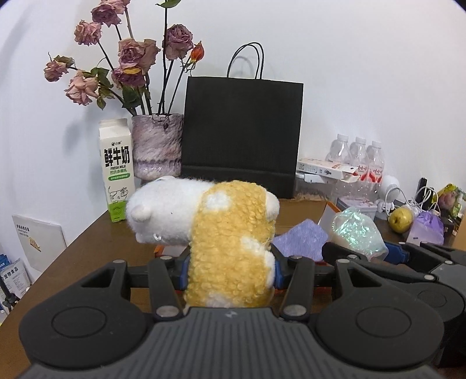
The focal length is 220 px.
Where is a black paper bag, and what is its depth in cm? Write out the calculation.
Position in the image: (241, 126)
Edge pixels: (183, 128), (298, 141)
Apparent span = sqrt((298 - 183)**2 + (141 - 128)**2) = 116 px
True span ~ 24.5 cm
Distance = focal length * true span / apparent span = 220 * 24.5 / 116 = 46.5 cm
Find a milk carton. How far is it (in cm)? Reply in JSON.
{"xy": [114, 132], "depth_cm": 40.6}
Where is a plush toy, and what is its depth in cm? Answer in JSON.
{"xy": [225, 221], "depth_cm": 12.5}
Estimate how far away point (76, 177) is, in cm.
59.3
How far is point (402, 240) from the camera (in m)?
0.420
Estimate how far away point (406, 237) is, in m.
0.417
